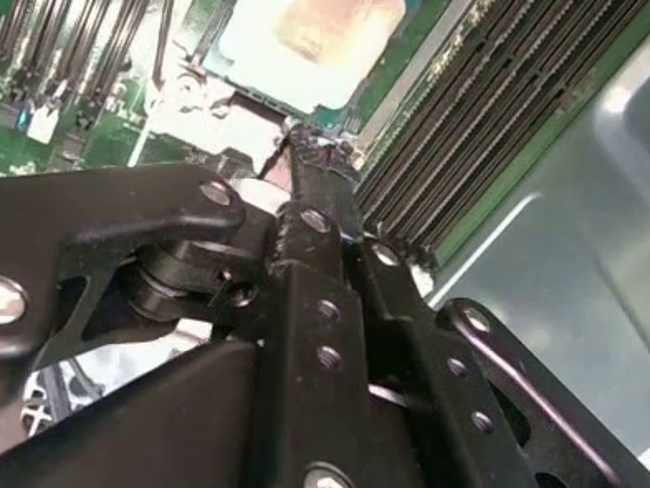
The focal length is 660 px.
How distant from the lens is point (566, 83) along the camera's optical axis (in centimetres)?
20.4

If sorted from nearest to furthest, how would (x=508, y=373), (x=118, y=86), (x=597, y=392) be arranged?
(x=508, y=373), (x=597, y=392), (x=118, y=86)

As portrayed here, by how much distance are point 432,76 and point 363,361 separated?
137mm

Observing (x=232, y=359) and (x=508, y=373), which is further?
(x=508, y=373)

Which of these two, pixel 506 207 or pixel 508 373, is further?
pixel 506 207

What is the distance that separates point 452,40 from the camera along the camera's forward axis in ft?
0.645

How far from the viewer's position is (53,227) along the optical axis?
0.269ft

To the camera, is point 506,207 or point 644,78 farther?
point 506,207

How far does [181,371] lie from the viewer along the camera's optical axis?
76 millimetres

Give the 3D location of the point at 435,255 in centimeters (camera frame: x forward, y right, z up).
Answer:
(24.1, 3.9, -0.4)

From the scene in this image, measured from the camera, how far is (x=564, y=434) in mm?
106

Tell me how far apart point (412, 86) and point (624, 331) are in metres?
0.091

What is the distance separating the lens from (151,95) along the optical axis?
7.83 inches

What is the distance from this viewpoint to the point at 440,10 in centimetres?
19.1

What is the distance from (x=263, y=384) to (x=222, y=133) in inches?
5.32

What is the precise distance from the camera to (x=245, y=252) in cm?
11.0

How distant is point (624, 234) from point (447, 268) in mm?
73

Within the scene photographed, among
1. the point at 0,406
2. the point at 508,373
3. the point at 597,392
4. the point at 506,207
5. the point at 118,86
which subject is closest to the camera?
the point at 0,406

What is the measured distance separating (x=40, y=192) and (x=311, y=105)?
0.122 meters

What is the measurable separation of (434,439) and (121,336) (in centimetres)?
5.0

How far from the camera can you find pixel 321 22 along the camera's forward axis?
183 mm

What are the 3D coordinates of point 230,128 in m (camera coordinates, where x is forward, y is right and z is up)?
(0.201, -0.029, 0.036)

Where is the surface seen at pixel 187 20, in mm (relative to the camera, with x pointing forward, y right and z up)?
(185, -40, 65)
